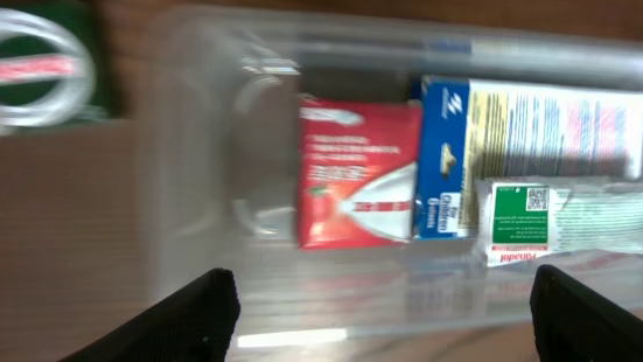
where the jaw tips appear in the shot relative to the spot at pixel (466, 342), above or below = above
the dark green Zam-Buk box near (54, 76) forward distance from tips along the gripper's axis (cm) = 11
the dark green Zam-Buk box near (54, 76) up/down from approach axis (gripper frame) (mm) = 24 up
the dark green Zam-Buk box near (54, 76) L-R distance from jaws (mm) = 160 to the left
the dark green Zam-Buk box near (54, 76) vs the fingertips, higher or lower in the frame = higher
